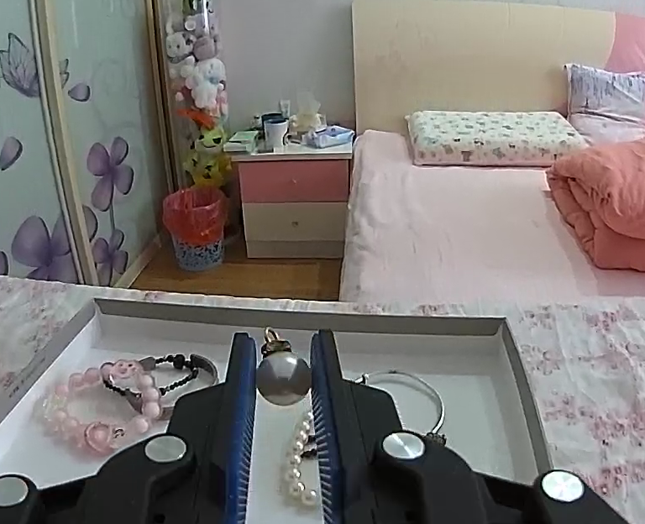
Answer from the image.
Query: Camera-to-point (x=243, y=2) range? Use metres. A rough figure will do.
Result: Estimated at 2.0 m.
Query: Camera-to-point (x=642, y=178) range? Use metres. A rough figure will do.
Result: Estimated at 1.0 m.
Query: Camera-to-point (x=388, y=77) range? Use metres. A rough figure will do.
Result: Estimated at 2.1 m.
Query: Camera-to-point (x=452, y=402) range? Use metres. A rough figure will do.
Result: Estimated at 0.3 m.
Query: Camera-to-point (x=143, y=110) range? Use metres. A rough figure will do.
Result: Estimated at 2.1 m.
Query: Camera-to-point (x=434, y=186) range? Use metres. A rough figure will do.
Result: Estimated at 1.6 m.
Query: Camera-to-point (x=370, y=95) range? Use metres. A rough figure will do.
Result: Close to 2.1 m.
